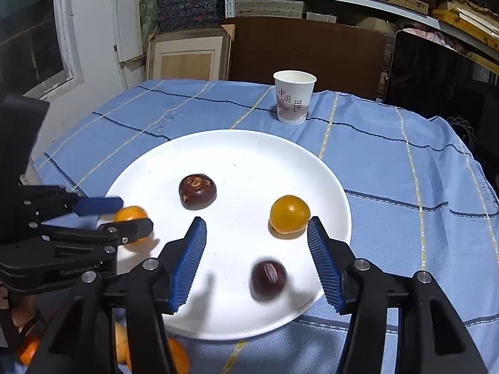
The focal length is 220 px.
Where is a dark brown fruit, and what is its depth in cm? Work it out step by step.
Location: (197, 190)
Edges: (179, 195), (216, 188)
Size in the image = √((216 - 179)² + (195 - 188)²) = 38 px
Real size ≈ 4.1 cm
Distance from the camera = focal length × real size / size in the image = 220 × 4.1 / 38 = 23.7 cm
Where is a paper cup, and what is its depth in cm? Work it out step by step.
Location: (294, 96)
Edges: (276, 96), (311, 98)
Size in the image = √((311 - 276)² + (98 - 96)²) = 35 px
Real size ≈ 6.0 cm
Distance from the camera = focal length × real size / size in the image = 220 × 6.0 / 35 = 37.7 cm
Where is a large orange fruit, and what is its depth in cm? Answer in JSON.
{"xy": [131, 213], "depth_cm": 17.6}
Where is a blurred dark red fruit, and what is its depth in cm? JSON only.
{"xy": [268, 279], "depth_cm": 15.3}
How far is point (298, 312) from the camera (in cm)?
12.8
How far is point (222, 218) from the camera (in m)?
0.229
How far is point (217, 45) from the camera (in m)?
1.131
